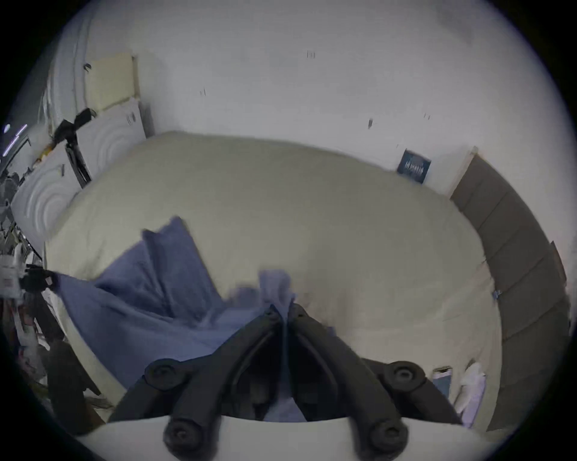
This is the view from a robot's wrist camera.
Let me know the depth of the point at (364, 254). 0.360 m
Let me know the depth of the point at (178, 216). 0.375 m
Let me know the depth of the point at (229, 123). 0.853 m
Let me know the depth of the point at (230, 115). 0.813 m
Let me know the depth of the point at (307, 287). 0.304 m
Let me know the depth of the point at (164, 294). 0.238 m
